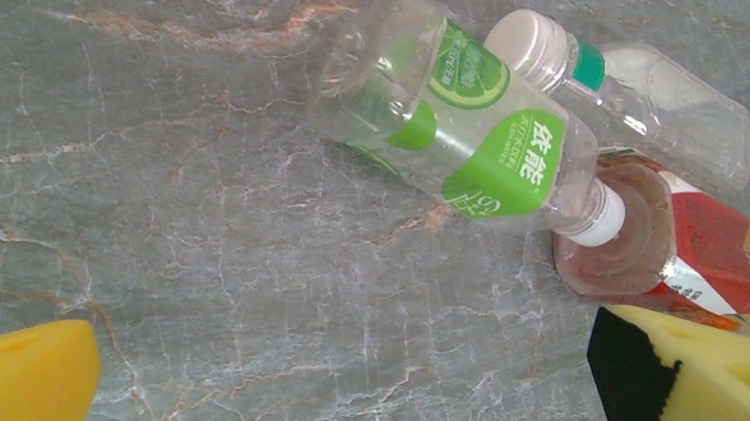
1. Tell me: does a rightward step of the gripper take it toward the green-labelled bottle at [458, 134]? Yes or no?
yes
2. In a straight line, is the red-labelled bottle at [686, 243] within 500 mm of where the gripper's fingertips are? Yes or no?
yes
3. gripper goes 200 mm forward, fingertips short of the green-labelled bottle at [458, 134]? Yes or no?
no
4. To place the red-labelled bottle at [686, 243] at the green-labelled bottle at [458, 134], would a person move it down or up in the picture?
up
